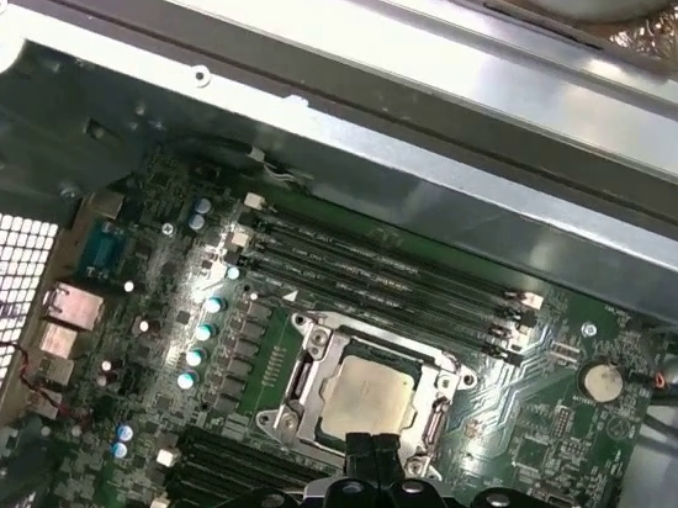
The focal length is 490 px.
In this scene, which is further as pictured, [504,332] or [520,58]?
[520,58]

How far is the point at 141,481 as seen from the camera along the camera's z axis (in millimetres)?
253

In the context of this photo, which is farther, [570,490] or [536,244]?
[570,490]

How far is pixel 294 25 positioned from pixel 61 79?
17.2 cm

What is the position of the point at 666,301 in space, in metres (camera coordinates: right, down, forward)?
(0.139, 0.020, 0.205)

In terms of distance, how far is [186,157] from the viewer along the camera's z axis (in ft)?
0.848

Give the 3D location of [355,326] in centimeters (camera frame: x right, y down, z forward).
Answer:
(0.9, 3.8, 25.6)

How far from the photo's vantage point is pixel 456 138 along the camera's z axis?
4.34 inches

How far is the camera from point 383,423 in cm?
24.6

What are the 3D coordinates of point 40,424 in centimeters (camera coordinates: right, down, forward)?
(-15.3, 8.7, 24.5)

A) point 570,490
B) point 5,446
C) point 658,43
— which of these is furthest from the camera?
point 658,43

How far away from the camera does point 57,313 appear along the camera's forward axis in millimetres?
228

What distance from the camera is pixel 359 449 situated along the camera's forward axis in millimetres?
141

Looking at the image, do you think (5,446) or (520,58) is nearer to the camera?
(5,446)

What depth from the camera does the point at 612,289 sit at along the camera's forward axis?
8.76 inches

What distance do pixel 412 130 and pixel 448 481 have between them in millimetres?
209

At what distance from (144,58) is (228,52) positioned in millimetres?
20

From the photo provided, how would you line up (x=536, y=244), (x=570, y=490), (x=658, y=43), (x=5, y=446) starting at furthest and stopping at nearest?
1. (x=658, y=43)
2. (x=570, y=490)
3. (x=5, y=446)
4. (x=536, y=244)

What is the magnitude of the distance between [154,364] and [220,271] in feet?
0.196

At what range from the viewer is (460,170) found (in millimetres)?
111

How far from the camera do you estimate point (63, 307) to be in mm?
229

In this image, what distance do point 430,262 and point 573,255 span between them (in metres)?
0.079

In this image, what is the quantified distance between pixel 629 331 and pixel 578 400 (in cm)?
4.6
